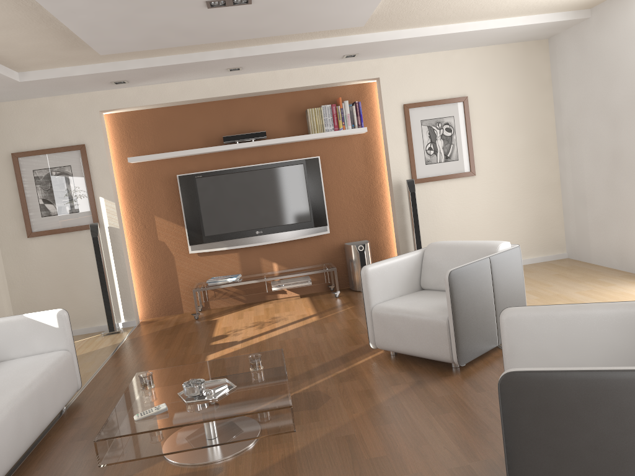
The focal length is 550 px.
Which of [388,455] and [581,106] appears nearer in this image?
[388,455]

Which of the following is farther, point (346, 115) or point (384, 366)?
point (346, 115)

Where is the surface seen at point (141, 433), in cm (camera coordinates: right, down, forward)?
(-79, 88, 248)

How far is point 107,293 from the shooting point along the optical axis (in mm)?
5686

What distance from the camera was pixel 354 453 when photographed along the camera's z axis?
2.63 metres

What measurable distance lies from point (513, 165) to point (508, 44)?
1.34 m

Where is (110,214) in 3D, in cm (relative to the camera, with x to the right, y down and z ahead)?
(-220, -25, 584)

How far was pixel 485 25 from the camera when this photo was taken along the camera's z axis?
17.3ft

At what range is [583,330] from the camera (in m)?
2.26

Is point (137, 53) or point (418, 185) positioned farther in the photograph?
point (418, 185)

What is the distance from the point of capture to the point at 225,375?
3086 mm

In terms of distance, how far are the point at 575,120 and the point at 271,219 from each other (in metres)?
3.45

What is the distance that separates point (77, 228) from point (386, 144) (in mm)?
3444

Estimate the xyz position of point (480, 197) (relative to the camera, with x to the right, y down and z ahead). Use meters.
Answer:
(1.86, -0.46, 6.27)

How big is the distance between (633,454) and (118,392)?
3342 millimetres

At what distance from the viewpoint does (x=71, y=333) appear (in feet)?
12.7

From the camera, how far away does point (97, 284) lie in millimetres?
5887

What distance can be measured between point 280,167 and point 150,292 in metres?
2.03

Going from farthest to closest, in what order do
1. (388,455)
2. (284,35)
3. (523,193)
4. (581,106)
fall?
(523,193) → (581,106) → (284,35) → (388,455)

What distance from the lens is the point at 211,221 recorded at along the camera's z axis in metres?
6.12

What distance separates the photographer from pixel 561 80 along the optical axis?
604cm

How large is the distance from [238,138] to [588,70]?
12.1 feet

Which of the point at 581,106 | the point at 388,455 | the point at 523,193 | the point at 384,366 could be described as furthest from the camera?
the point at 523,193
